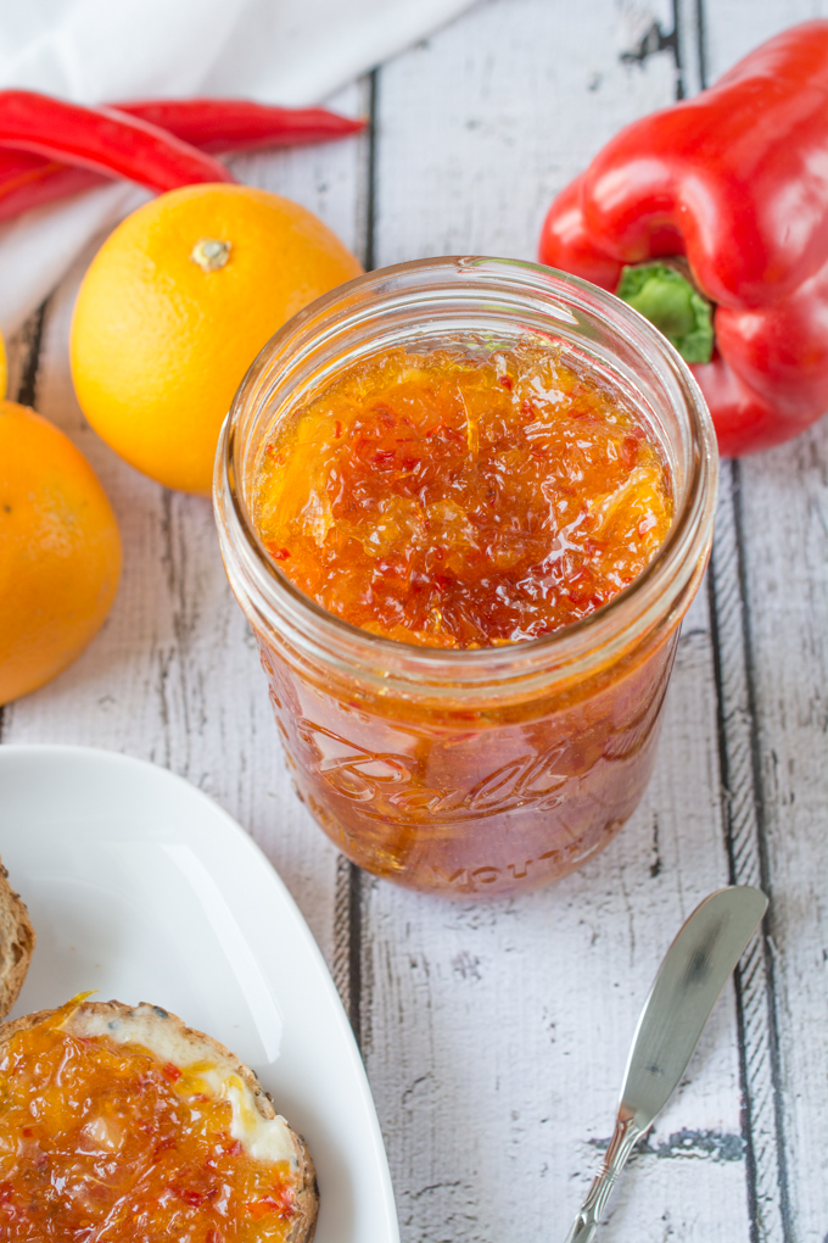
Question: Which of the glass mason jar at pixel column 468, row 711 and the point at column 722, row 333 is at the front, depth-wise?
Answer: glass mason jar at pixel column 468, row 711

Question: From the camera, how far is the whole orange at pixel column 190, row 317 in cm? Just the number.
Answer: 39.1

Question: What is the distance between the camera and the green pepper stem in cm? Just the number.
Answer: 41.8

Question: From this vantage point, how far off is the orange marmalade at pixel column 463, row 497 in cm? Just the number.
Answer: 33.6

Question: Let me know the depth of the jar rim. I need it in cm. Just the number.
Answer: 29.9

